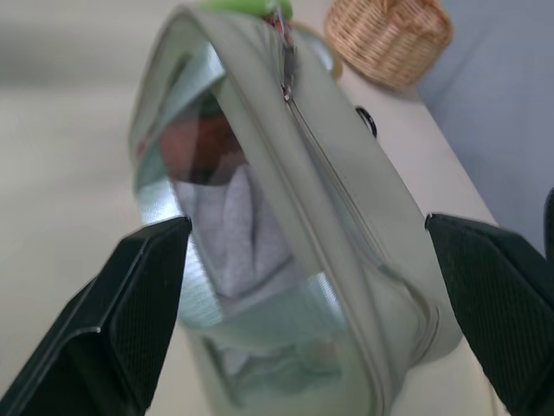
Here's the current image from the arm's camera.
How far into the scene is the point at 367,96, counting from the camera?
a: 0.29 meters
b: 1.84 meters
c: 1.00 meters
d: 0.54 meters
Answer:
d
camera to the pouch at 329,235 distance pls
a: 0.13 meters
b: 0.18 meters
Answer:
a
which is deeper the point at 127,276 or the point at 261,108
a: the point at 127,276
b: the point at 261,108
Answer:
b
